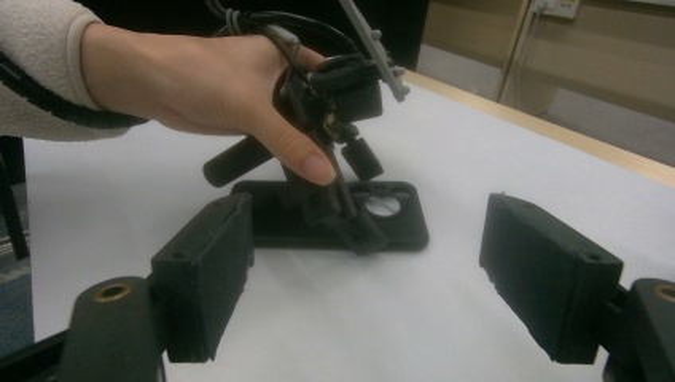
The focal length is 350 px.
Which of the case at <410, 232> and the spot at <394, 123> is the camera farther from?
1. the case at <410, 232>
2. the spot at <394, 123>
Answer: 2
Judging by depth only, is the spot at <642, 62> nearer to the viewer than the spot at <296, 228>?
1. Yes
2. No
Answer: 2
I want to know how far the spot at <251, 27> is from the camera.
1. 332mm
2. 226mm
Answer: 2
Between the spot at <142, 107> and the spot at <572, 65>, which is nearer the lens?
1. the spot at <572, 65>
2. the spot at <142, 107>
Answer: 2
